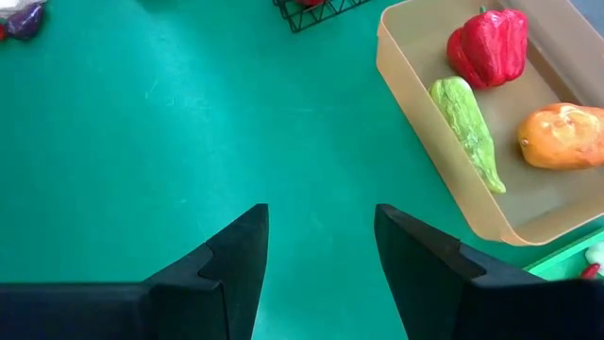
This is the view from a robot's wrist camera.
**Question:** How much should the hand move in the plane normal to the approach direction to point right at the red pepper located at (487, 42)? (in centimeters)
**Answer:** Shift 17 cm right and 7 cm up.

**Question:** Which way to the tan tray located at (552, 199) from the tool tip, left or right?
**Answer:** The answer is right.

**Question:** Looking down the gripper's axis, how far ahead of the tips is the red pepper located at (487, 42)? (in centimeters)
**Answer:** The red pepper located at (487, 42): 23 cm.

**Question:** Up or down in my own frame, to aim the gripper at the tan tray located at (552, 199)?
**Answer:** Go down.

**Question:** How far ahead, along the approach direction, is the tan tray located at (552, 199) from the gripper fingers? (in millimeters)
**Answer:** Roughly 181 mm ahead of the tips.

